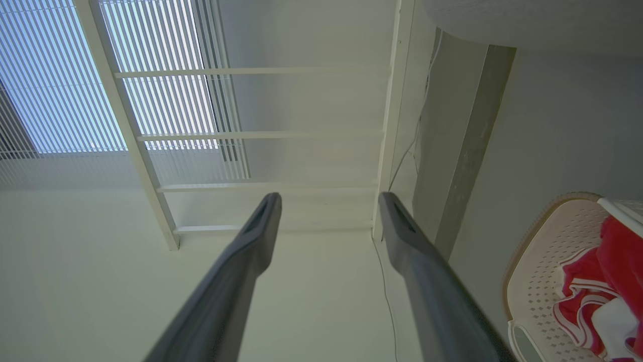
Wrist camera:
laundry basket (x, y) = <557, 246>
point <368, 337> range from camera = 92.7 cm.
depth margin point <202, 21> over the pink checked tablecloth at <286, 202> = No pink checked tablecloth visible.
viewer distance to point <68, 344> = 88.0 cm.
